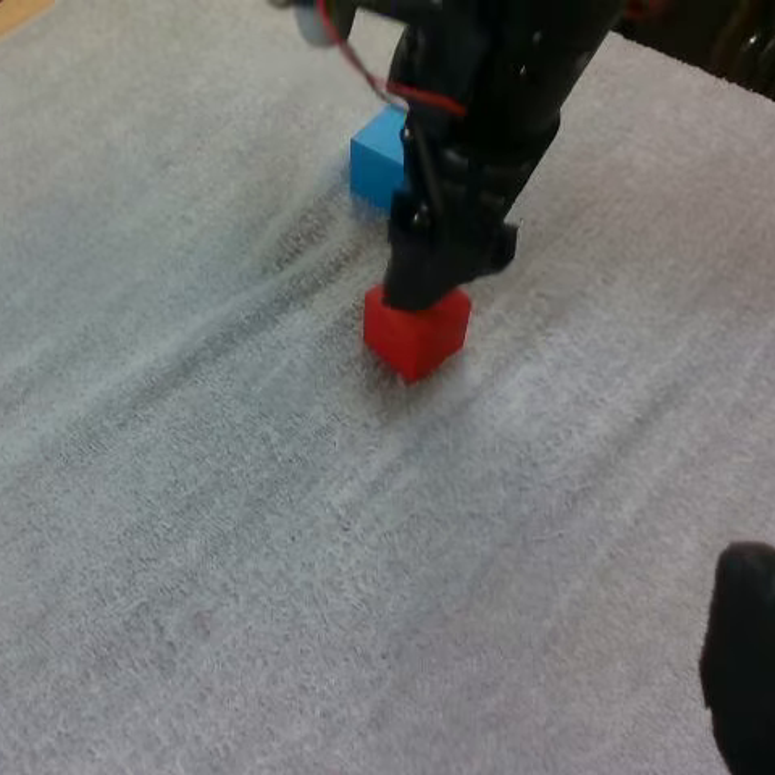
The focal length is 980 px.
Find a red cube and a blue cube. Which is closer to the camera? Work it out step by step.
Red cube: at (415, 333), depth ~ 49.0 cm
Blue cube: at (377, 159), depth ~ 57.4 cm
Comparison: 49.0 < 57.4
Closer to the camera: red cube
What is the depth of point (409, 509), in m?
0.47
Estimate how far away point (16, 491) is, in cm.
49.2
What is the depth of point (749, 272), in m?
0.55
